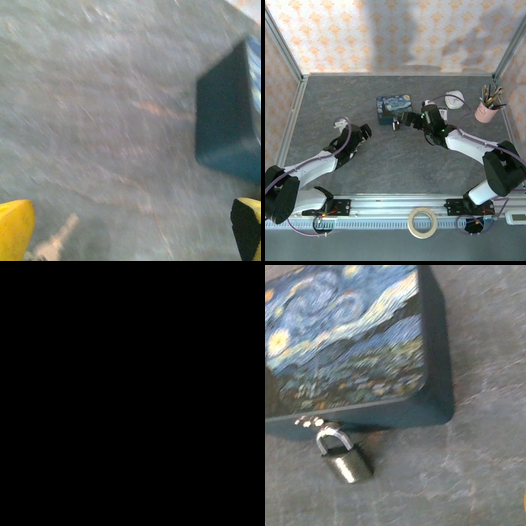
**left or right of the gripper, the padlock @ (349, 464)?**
left

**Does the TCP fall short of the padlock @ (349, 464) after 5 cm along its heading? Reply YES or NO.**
YES

